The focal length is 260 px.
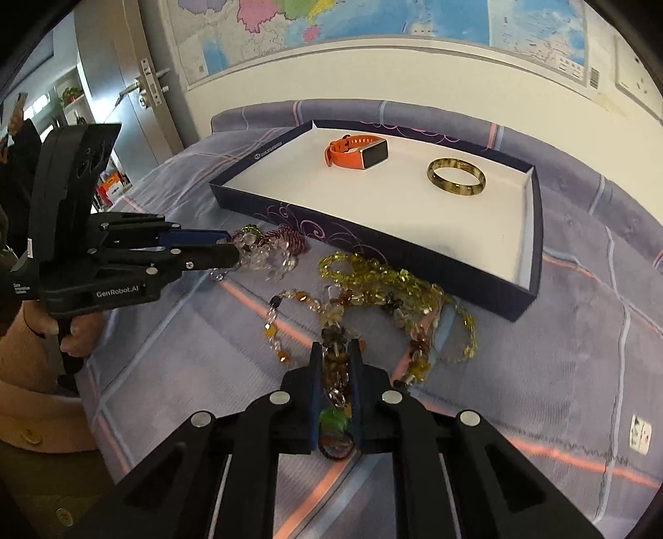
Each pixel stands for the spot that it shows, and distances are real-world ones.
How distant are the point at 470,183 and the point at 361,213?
0.12 m

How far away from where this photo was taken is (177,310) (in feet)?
0.57

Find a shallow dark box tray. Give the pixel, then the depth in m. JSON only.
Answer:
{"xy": [373, 238], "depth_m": 0.154}

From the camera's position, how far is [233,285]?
0.592 ft

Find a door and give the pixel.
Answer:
(137, 83)

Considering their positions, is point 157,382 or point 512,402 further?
point 157,382

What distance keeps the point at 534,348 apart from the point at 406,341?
85mm

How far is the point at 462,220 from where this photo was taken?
186 millimetres

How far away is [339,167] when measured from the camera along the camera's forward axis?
257 millimetres

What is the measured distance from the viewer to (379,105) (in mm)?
306

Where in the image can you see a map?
[373, 25]

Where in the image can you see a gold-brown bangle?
[457, 178]

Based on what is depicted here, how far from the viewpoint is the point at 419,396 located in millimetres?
116

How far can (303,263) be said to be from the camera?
0.600 ft

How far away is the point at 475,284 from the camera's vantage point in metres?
0.13

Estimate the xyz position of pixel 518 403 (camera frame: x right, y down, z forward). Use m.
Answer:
(0.101, 0.064, 0.101)

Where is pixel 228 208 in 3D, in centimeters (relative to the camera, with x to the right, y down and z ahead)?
(-11.1, -8.3, 24.3)

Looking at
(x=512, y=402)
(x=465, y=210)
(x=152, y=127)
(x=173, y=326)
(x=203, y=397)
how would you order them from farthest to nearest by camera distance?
(x=152, y=127)
(x=465, y=210)
(x=173, y=326)
(x=203, y=397)
(x=512, y=402)

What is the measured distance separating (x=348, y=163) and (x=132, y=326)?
26.5 cm

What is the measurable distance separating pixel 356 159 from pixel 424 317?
181 millimetres

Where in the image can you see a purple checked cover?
(559, 373)

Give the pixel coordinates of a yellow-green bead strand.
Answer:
(373, 273)

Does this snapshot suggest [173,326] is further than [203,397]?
Yes
